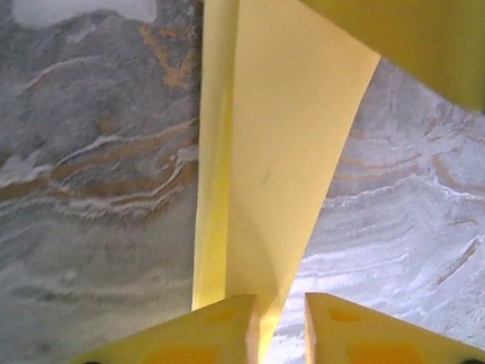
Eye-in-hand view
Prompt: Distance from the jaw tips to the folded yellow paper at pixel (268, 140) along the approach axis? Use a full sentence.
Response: Only counting the approach direction, the folded yellow paper at pixel (268, 140) is forward of the fingertip plane by 0.015 meters.

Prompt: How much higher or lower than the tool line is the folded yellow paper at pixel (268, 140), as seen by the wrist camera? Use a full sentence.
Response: The up/down offset of the folded yellow paper at pixel (268, 140) from the tool axis, in the gripper frame, is 0.034 meters up.

